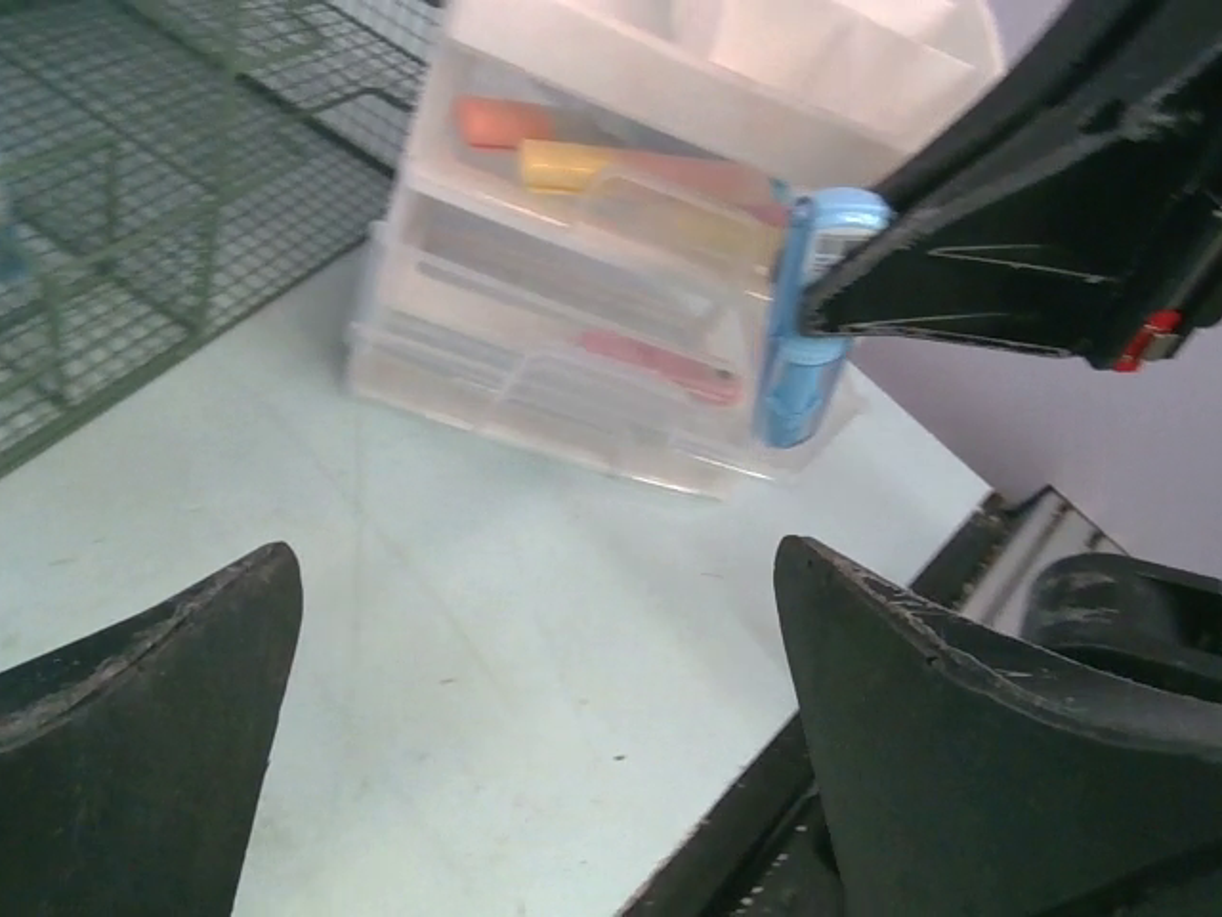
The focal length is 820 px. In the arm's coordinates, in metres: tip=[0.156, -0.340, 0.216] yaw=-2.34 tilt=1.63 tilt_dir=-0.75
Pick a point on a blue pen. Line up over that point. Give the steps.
Blue pen: at (835, 218)
Spot straight below the gripper: (330, 885)
Gap right in the picture ≈ 0.067 m
Gap up in the picture ≈ 0.099 m
Picture right, in the arm's axes = (cos(yaw), sin(yaw)) = (cos(-2.34), sin(-2.34)) = (-0.696, -0.718)
Picture up, in the arm's axes = (-sin(yaw), cos(yaw)) = (0.718, -0.696)
Move = gap right * picture right + gap up * picture up = 0.067 * (-0.696, -0.718) + 0.099 * (0.718, -0.696) = (0.024, -0.117) m
Target = tip + move = (0.156, -0.340) + (0.024, -0.117) = (0.180, -0.457) m
Distance to move = sqrt(0.024^2 + (-0.117)^2) = 0.119 m
Lined up before the move (within 0.02 m)? 0.119 >= 0.02, so no
